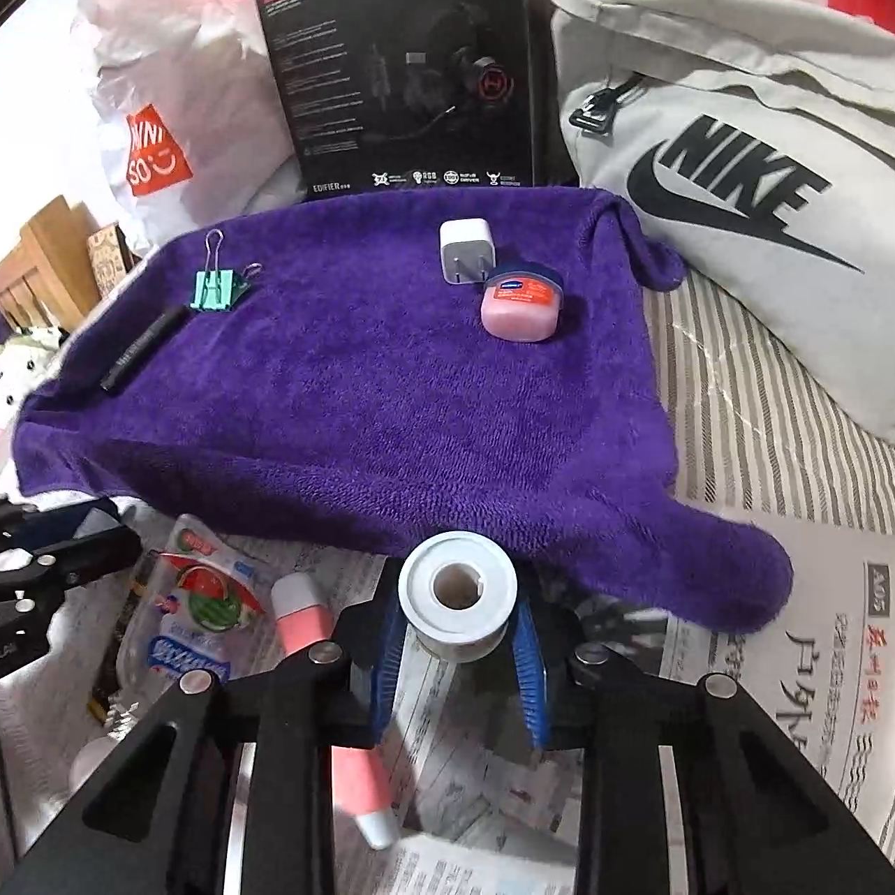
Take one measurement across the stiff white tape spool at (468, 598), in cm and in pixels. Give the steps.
True size ≈ 2.8 cm
Edge pixels: (400, 574), (510, 614)
Apparent size = √((510 − 400)² + (614 − 574)²) = 117 px
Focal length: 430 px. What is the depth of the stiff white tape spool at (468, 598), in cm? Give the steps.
Depth = focal length × true size / apparent size = 430 × 2.8 / 117 = 10.3 cm
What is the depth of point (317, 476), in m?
0.111
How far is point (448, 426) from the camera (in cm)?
15.9
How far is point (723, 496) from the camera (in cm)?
13.5
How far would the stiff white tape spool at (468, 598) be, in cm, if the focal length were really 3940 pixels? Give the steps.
Depth = focal length × true size / apparent size = 3940 × 2.8 / 117 = 94.3 cm
